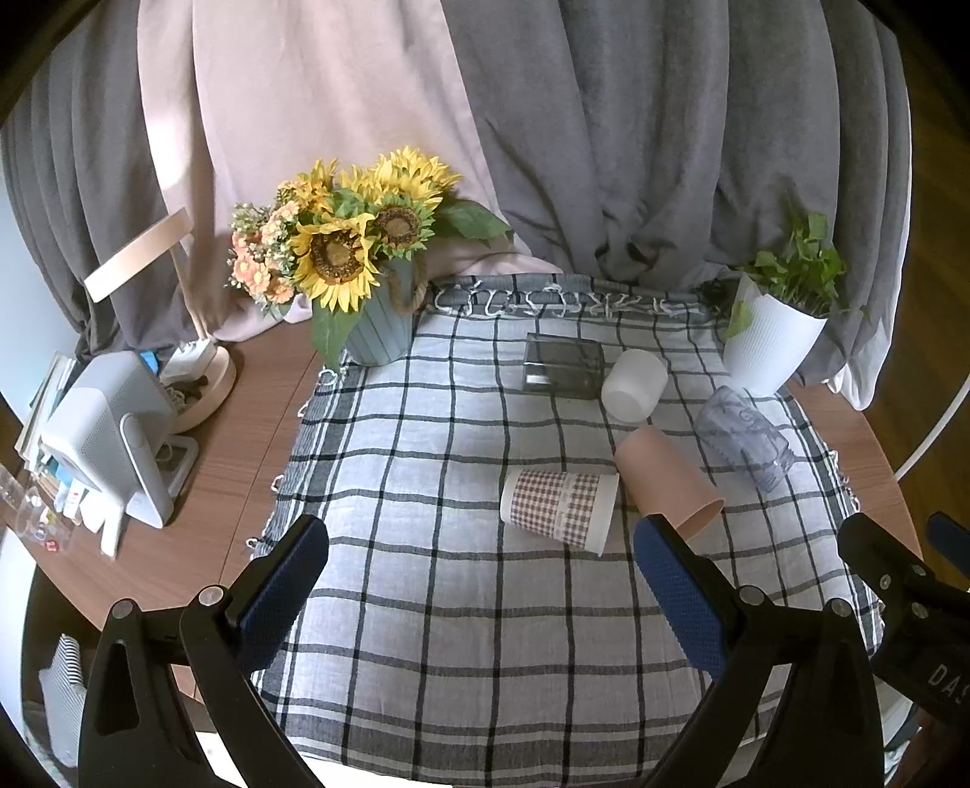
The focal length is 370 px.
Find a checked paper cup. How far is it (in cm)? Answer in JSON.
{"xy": [558, 504], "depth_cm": 28.9}
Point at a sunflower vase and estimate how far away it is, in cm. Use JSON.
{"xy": [376, 321], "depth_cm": 43.5}
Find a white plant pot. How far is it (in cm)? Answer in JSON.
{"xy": [770, 342], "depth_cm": 36.8}
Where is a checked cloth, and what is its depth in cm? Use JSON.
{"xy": [461, 606], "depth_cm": 28.6}
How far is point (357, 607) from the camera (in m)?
0.284
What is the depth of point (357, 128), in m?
0.375
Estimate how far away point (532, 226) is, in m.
0.546
